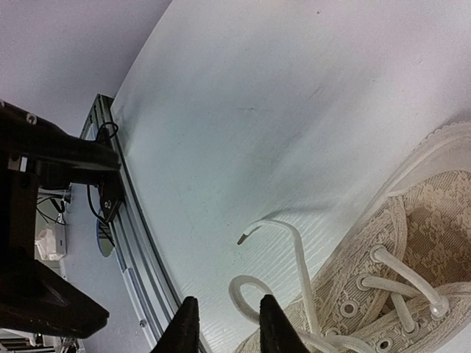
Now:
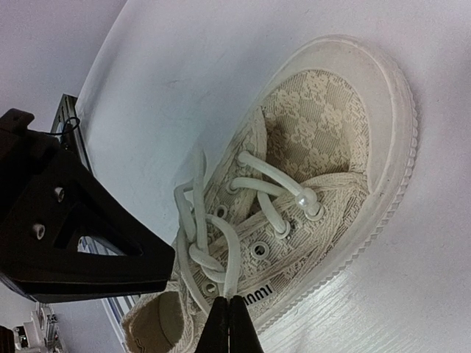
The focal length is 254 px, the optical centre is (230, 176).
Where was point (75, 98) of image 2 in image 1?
[111, 99]
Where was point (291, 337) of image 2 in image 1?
out of view
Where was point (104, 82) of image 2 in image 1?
[149, 88]
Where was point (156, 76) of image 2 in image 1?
[223, 96]
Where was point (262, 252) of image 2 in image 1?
[385, 346]
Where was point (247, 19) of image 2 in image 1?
[347, 52]
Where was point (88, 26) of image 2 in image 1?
[129, 23]
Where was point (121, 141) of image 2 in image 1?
[174, 163]
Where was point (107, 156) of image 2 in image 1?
[155, 176]
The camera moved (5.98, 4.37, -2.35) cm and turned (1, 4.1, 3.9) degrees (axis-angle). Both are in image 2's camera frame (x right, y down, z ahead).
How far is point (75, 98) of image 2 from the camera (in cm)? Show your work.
Same point in image 1: (111, 99)
Lens distortion: too large to triangulate
Depth ≈ 52.9 cm
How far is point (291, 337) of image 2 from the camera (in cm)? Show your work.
Same point in image 1: out of view, so can't triangulate
Depth ≈ 15.3 cm
